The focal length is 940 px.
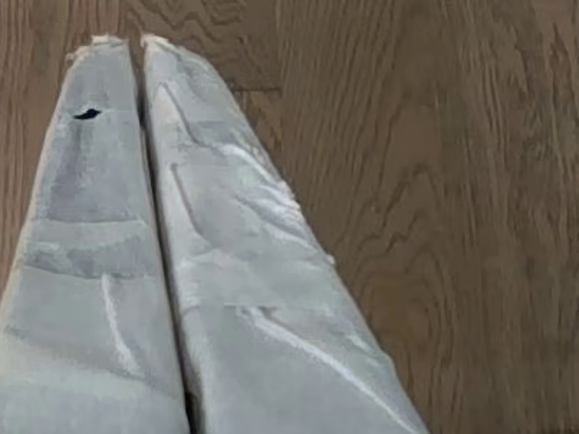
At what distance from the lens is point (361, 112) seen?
32.92 inches

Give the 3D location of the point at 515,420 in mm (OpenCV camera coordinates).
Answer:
(167, 157, 821)

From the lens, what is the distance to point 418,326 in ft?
2.677

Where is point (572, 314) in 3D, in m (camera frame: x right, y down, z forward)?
(0.218, 0.075, 0.846)

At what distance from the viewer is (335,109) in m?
0.832

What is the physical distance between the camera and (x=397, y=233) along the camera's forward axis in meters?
0.825

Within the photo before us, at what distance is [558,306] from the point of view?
844mm

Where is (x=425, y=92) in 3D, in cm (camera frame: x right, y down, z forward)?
(11.2, -10.8, 85.2)

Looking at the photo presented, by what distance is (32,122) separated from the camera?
0.765m

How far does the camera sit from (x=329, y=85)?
0.834 meters

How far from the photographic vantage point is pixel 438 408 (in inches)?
31.79

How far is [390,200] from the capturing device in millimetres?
828
